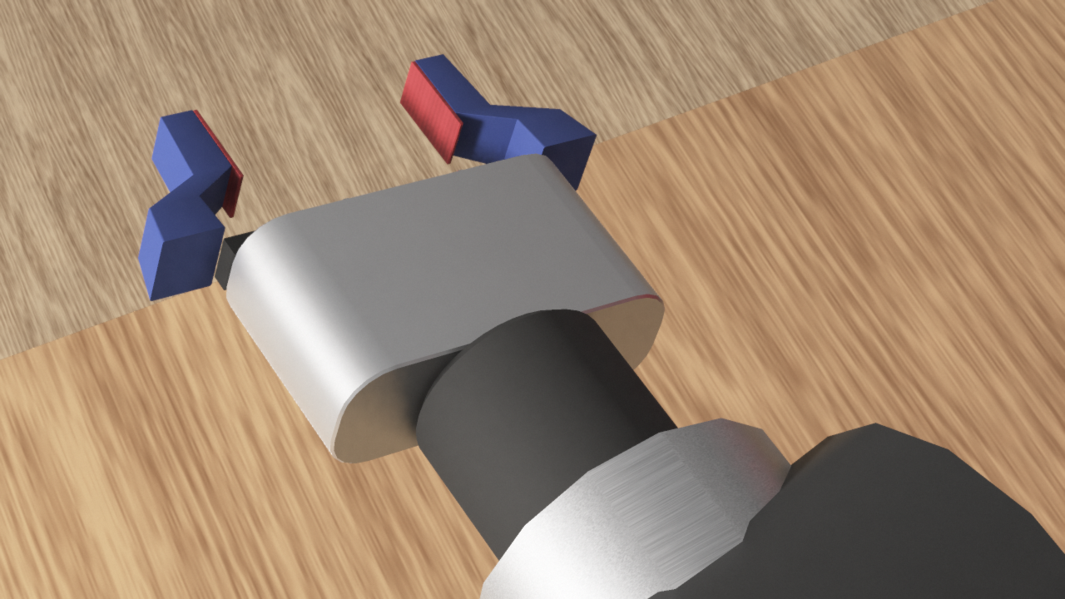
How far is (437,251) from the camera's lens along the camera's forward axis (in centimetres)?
70.2

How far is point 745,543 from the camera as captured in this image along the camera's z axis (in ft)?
2.048

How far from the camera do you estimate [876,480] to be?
62.7 centimetres

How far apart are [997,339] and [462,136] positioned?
454 mm

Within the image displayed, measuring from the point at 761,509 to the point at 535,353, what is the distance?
72 millimetres

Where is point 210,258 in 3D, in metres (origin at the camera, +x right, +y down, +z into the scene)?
(-0.079, -0.010, 0.706)

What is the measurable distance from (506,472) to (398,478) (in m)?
0.479

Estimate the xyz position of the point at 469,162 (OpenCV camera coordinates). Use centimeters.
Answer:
(-5.2, -11.4, 237.8)

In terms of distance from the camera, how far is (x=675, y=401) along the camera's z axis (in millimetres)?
1154

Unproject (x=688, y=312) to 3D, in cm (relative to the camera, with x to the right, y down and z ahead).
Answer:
(6.5, 0.5, 118.5)

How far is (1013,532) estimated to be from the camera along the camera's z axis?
61.1cm

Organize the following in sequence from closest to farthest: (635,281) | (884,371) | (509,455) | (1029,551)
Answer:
(1029,551) → (509,455) → (635,281) → (884,371)

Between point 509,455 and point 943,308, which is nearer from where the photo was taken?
point 509,455

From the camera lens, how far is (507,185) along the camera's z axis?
0.726 metres

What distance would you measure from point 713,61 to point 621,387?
1778mm

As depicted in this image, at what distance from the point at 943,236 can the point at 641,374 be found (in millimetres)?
145

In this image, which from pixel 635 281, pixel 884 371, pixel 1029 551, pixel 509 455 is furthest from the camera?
pixel 884 371

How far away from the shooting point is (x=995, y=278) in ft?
3.883

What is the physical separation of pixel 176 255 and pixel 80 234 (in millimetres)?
1688

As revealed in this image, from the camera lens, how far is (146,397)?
1.179m

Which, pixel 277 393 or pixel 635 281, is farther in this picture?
pixel 277 393

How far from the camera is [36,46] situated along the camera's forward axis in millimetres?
2515
